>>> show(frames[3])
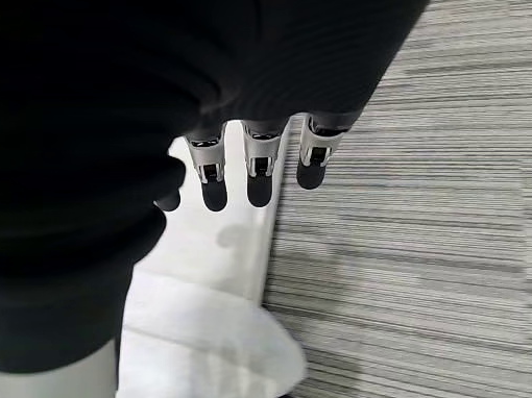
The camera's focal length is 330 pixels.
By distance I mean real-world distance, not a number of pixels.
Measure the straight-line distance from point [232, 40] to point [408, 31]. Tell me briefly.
About 43 millimetres apart.
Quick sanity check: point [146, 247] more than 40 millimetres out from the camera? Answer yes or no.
Yes.
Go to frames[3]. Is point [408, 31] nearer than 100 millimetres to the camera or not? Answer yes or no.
Yes.
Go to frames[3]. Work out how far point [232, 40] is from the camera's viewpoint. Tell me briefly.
I'd say 65 millimetres.
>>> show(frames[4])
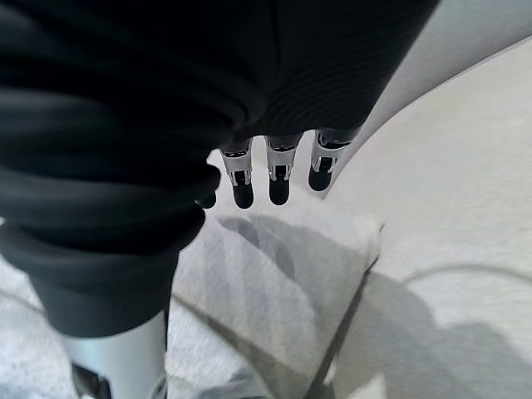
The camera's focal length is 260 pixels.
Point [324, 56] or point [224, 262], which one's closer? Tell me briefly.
The nearer one is point [324, 56].
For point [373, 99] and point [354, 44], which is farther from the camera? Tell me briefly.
Looks like point [373, 99].
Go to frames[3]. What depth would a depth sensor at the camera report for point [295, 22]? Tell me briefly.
Point [295, 22] sits about 69 millimetres away.
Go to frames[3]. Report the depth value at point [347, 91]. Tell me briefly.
Roughly 99 millimetres.
